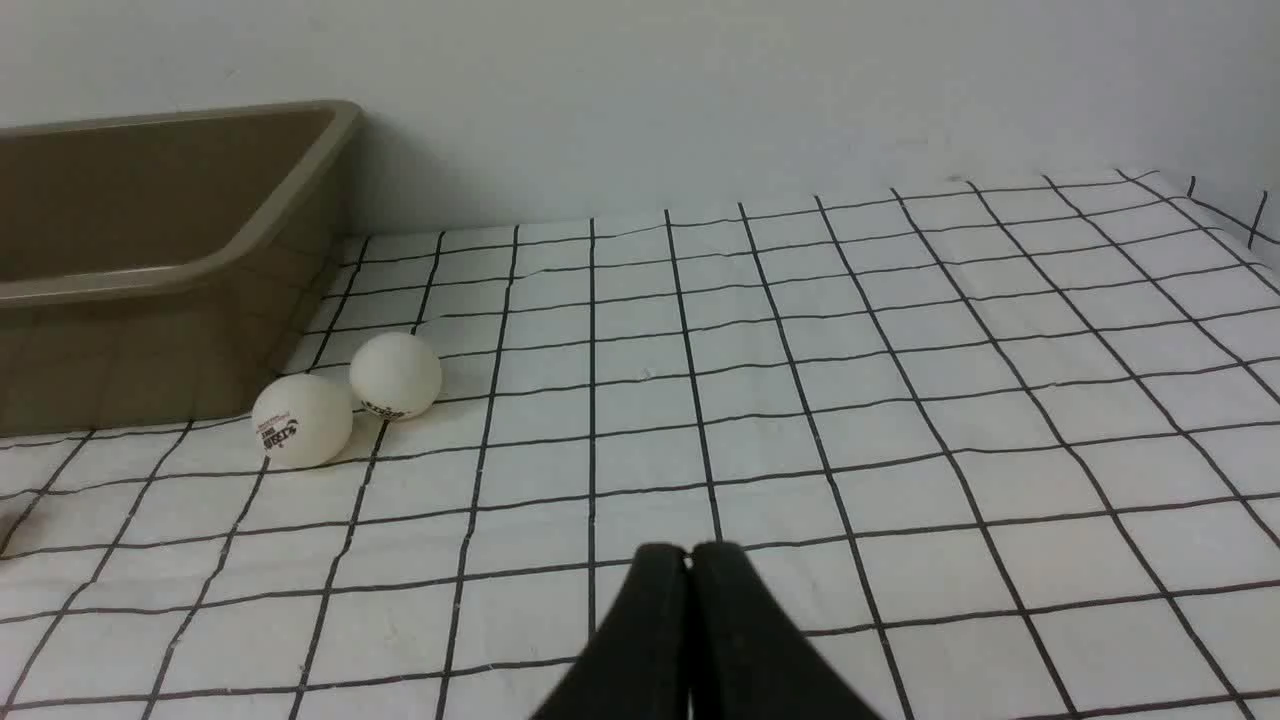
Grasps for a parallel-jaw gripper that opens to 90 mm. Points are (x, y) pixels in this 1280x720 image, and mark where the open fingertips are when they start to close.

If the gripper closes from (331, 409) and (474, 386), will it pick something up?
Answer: No

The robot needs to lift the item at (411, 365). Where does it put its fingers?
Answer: [[377, 442], [447, 358]]

